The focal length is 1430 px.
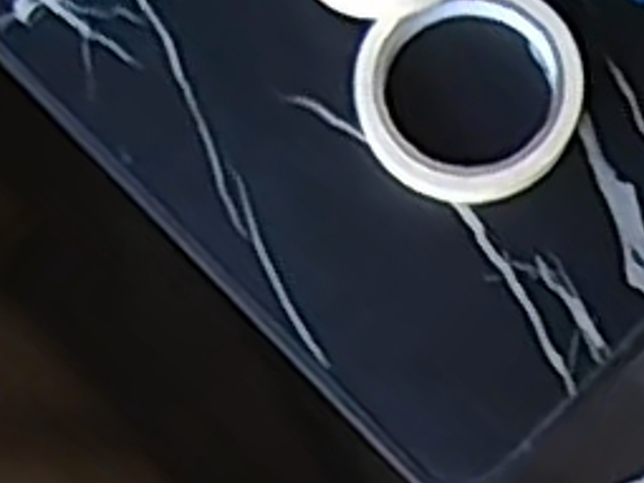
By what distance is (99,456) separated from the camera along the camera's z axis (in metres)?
1.111

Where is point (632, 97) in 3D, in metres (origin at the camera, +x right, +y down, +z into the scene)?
(0.137, -0.064, 0.619)

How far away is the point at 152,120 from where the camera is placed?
63.6cm

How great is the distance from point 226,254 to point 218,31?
0.100m

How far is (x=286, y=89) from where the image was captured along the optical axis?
0.634 m

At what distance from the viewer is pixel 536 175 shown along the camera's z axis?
23.58 inches

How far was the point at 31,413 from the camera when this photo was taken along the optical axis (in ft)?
3.404

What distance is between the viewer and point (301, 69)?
63.6cm

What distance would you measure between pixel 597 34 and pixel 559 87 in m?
0.034

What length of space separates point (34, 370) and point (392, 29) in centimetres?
59.2

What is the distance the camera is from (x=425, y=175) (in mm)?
610

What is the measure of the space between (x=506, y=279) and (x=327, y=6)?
0.466 feet

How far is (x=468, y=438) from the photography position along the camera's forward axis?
59.6 centimetres

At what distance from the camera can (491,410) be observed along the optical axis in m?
0.598

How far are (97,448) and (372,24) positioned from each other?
589 mm

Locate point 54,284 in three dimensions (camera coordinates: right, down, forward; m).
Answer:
(-0.220, 0.035, 1.222)

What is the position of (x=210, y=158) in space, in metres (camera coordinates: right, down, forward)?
(-0.048, -0.036, 0.631)

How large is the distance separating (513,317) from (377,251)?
6.5 cm
